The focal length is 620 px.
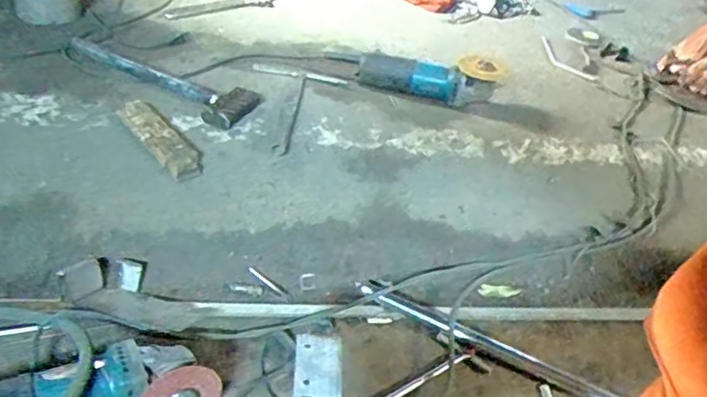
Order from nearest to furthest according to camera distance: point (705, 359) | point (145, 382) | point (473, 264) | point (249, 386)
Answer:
point (705, 359) < point (145, 382) < point (249, 386) < point (473, 264)

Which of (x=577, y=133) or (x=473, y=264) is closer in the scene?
(x=473, y=264)

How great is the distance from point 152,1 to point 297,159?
2.191 feet

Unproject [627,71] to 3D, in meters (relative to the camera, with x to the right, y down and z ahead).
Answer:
(0.593, -0.274, 1.349)

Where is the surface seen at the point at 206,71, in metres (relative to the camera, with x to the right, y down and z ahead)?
(-0.262, -0.225, 1.109)

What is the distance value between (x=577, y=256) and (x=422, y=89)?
41.8 centimetres

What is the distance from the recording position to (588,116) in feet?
3.786

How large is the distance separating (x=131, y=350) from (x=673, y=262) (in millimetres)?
734

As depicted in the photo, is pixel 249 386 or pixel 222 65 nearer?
pixel 249 386

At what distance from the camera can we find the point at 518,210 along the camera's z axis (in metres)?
0.918

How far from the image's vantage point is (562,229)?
0.901 m

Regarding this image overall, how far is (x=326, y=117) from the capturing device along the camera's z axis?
1.047 m

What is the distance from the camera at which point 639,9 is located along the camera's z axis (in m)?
1.756

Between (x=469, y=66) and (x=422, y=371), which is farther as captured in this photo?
(x=469, y=66)

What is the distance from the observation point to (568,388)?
2.396ft

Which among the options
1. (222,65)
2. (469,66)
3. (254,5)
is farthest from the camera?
(254,5)

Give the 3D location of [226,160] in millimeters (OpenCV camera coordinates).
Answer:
(-188, -56, 924)

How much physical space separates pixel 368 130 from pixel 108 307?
0.498 meters

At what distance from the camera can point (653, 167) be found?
1.045 meters

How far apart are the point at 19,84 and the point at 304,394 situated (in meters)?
0.860

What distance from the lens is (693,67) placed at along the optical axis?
4.243 feet

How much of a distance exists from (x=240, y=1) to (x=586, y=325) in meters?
1.011

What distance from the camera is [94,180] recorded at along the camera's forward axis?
2.887 feet
